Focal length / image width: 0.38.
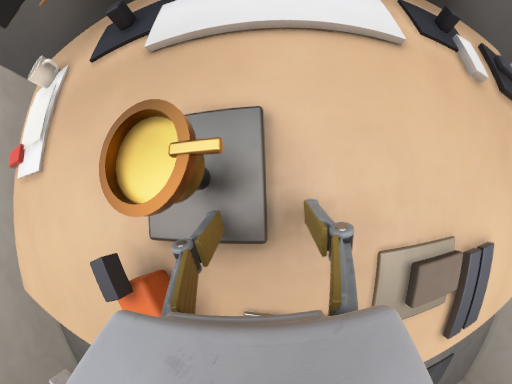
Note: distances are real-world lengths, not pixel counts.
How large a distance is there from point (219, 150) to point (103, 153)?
0.084 meters

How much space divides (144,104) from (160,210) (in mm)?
67

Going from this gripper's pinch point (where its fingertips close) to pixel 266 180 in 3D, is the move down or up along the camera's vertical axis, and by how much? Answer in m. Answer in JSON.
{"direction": "up", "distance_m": 0.041}

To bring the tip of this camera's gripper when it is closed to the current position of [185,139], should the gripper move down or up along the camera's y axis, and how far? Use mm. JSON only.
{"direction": "up", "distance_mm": 56}

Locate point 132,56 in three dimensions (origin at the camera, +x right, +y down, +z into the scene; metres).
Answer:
(-0.228, -0.250, 0.247)

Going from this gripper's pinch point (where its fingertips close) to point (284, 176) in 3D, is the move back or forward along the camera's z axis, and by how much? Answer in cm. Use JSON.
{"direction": "forward", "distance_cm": 3.7}

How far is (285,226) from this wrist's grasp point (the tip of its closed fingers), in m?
0.043

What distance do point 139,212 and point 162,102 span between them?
65 mm

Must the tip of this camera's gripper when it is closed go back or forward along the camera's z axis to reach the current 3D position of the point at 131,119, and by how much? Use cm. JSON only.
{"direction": "back", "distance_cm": 6.7}

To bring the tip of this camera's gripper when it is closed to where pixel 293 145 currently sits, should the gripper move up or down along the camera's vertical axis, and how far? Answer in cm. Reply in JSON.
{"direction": "up", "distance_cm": 8.0}

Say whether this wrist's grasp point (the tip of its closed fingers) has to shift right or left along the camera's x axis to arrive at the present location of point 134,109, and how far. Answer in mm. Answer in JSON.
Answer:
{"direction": "left", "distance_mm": 84}

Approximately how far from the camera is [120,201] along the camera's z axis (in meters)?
0.096

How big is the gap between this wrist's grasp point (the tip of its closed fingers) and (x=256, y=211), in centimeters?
2.5

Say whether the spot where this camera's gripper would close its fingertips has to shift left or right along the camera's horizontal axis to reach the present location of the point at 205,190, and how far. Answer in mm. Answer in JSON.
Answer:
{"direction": "left", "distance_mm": 59}

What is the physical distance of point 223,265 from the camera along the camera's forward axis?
8.13 inches

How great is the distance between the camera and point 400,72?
201 mm

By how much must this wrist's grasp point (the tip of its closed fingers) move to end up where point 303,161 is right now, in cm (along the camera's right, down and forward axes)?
(4.6, -6.2, 3.6)

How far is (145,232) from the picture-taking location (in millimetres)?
218

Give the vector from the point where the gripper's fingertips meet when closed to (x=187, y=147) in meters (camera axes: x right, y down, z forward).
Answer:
(-0.041, -0.051, -0.077)

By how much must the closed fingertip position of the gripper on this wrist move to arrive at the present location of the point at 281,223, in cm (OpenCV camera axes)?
(2.1, 0.5, 3.4)
